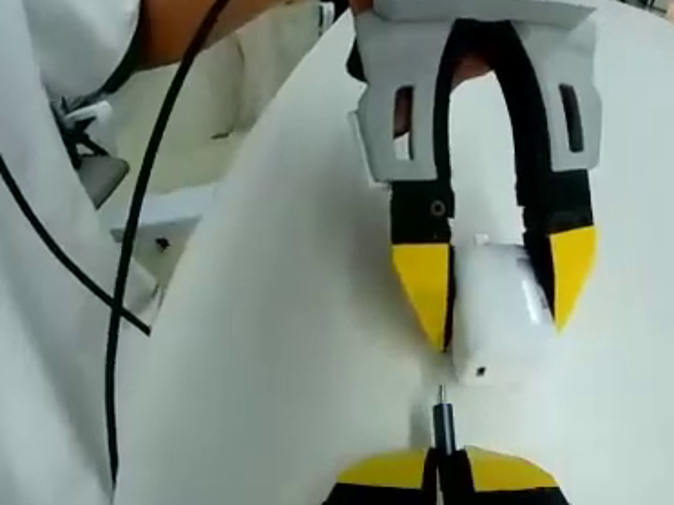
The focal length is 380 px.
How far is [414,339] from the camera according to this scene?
6.20 inches

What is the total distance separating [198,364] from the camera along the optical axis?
6.52 inches

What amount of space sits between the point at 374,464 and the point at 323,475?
0.042m

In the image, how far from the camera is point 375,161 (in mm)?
130

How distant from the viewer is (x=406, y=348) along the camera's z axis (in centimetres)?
15.5

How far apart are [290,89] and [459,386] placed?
1.063ft

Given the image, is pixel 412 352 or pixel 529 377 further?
pixel 412 352

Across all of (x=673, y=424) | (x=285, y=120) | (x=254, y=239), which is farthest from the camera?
(x=285, y=120)

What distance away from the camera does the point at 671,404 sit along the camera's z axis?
109 millimetres

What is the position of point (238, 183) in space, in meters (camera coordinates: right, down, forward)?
(-0.070, -0.047, 0.256)

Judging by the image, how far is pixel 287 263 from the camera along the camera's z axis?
7.80 inches

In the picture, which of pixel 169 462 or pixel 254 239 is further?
pixel 254 239

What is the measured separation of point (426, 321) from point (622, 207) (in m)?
0.166

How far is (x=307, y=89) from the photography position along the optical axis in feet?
1.161

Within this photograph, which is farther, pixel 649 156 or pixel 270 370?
pixel 649 156

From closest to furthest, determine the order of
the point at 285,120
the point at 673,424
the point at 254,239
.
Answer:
the point at 673,424 < the point at 254,239 < the point at 285,120

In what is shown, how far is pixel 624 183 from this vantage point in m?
0.209

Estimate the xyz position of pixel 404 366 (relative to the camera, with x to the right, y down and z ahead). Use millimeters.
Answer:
(27, 46, 149)

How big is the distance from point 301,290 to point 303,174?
96 millimetres

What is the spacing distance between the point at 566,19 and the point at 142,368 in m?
0.230

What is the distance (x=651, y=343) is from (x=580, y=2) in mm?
153

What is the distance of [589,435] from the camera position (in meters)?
0.112

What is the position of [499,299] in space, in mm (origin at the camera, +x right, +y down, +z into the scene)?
(56, 16, 124)
